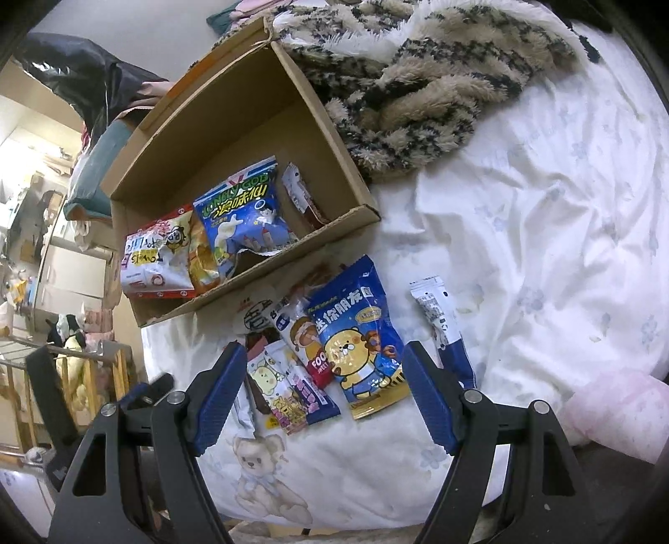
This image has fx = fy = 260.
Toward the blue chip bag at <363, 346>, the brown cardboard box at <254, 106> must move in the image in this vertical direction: down.
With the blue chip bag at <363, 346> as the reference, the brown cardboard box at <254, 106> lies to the left in the picture.
